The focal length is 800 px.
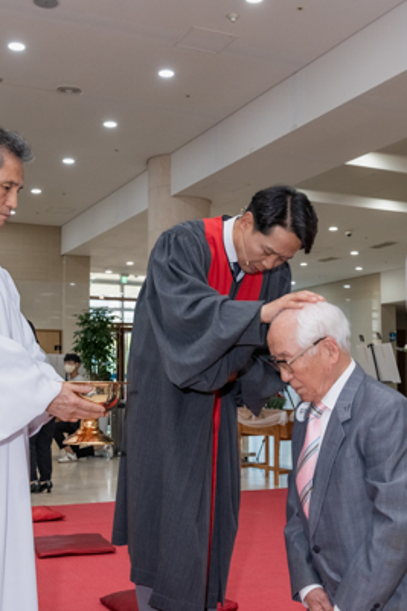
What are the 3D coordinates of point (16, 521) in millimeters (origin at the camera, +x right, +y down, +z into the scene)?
(-491, 567, 2045)

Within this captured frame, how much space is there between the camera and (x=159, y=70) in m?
8.11

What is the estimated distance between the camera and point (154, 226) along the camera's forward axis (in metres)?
10.7

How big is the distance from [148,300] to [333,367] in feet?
2.34

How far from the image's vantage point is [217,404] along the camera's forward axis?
8.48 ft

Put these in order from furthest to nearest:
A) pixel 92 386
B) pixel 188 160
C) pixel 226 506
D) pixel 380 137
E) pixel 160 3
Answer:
pixel 188 160
pixel 380 137
pixel 160 3
pixel 226 506
pixel 92 386

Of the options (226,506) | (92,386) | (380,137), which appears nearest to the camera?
(92,386)

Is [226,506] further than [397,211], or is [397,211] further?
[397,211]

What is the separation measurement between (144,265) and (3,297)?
1512 centimetres

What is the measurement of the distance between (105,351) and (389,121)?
808 centimetres

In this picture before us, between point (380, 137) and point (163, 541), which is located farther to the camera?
point (380, 137)

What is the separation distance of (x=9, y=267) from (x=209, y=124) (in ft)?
22.5

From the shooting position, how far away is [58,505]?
6.57m

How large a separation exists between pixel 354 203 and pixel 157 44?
20.4ft

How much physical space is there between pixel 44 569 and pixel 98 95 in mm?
5902

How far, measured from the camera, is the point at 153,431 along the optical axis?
2529mm

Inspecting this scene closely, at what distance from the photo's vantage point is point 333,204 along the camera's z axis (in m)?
12.9

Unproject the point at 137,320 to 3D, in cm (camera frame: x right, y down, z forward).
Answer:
(-21, 5, 259)

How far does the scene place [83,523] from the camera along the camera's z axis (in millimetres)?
5611

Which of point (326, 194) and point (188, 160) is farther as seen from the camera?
point (326, 194)

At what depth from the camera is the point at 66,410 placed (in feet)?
6.64

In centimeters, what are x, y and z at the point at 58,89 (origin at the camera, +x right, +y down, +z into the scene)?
(-154, -228, 863)

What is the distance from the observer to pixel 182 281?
7.53 ft
